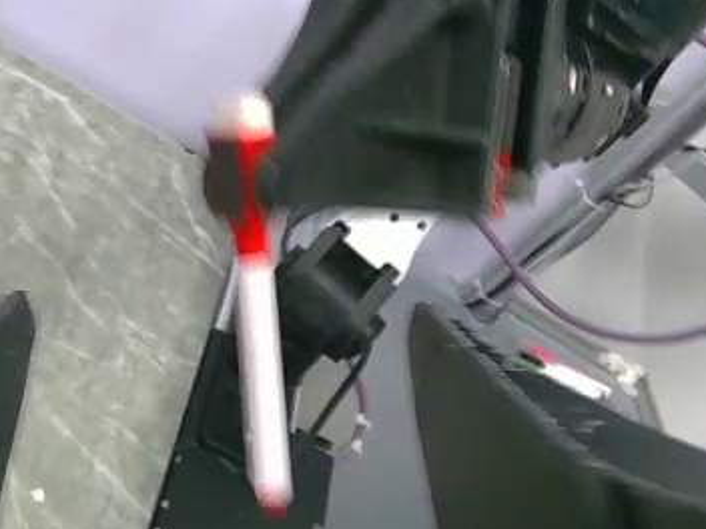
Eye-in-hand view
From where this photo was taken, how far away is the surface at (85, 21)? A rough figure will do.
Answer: The camera sees the surface at (85, 21) at a depth of 78 cm.
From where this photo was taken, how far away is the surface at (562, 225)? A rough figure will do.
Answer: The camera sees the surface at (562, 225) at a depth of 87 cm.
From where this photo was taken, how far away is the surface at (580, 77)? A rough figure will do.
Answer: The camera sees the surface at (580, 77) at a depth of 28 cm.
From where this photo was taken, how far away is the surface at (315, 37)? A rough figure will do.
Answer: The camera sees the surface at (315, 37) at a depth of 22 cm.
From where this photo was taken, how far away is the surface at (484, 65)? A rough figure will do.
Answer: The camera sees the surface at (484, 65) at a depth of 23 cm.
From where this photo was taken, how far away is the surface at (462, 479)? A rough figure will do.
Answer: The camera sees the surface at (462, 479) at a depth of 11 cm.
